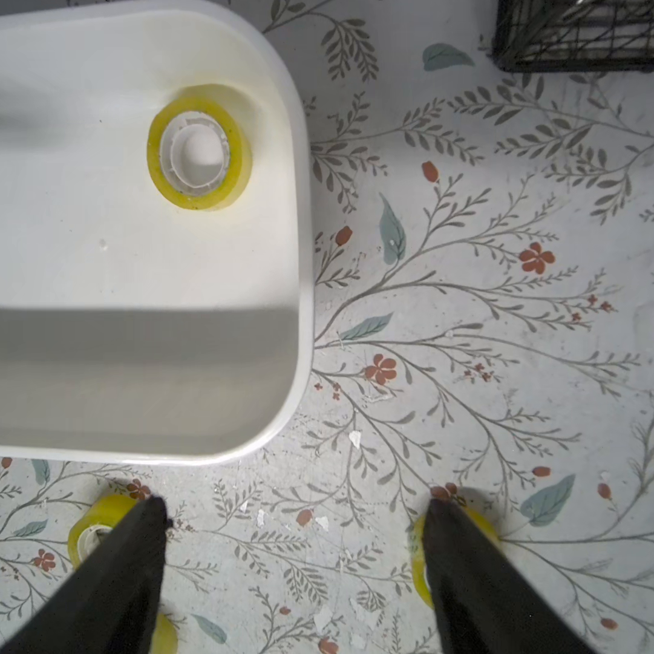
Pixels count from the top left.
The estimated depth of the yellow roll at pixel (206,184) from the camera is 200 mm.
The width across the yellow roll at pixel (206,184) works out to 50 mm.
